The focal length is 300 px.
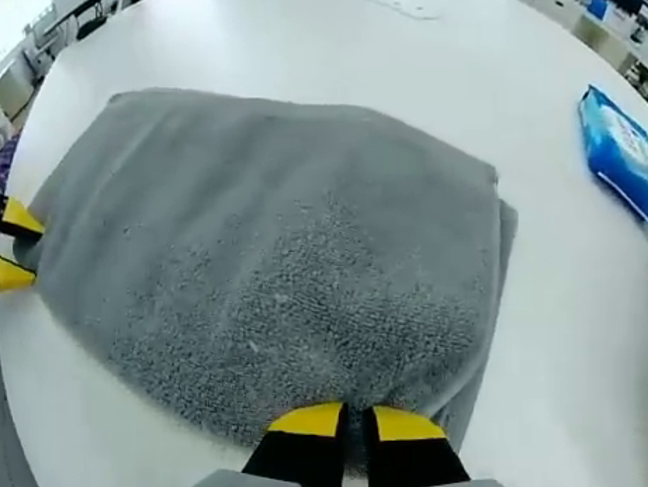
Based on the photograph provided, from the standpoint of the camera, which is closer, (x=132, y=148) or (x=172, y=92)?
(x=132, y=148)

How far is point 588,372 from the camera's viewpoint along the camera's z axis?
11.3 centimetres

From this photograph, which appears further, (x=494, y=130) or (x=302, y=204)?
(x=494, y=130)

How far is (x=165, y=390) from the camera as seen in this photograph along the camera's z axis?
10.9 centimetres

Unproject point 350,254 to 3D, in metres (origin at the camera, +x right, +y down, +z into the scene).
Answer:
(0.011, 0.004, 0.125)

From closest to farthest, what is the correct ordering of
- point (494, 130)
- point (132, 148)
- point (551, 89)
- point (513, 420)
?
1. point (513, 420)
2. point (132, 148)
3. point (494, 130)
4. point (551, 89)

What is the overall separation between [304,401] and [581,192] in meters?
0.253

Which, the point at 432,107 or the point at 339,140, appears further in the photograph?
the point at 432,107

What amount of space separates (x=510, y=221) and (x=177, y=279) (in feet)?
0.617

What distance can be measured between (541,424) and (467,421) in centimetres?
5.1

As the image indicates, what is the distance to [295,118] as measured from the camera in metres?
0.168

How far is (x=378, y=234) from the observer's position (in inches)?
5.08

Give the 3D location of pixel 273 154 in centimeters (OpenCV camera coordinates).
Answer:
(-2.8, -4.9, 15.6)

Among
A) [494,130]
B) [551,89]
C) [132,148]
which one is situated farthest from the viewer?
[551,89]

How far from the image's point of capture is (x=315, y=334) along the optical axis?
0.113m

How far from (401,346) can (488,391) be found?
6.0cm

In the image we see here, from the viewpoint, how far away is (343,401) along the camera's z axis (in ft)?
0.330

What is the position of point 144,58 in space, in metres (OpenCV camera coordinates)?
(-0.232, -0.236, 0.269)

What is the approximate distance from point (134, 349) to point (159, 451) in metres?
0.053

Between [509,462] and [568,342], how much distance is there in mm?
79

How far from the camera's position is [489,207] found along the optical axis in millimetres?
140

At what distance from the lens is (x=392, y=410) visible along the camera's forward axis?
0.306ft

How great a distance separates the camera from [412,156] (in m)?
0.149
